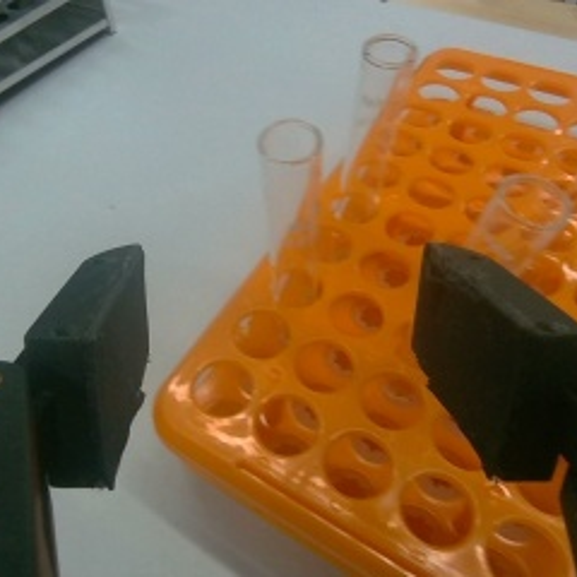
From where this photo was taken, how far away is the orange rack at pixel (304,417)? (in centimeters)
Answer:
15.3 centimeters
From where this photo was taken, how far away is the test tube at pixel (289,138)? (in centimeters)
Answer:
12.5 centimeters
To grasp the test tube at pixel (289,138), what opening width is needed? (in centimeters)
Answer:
1.3 centimeters
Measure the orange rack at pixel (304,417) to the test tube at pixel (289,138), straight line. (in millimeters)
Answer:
79 millimeters
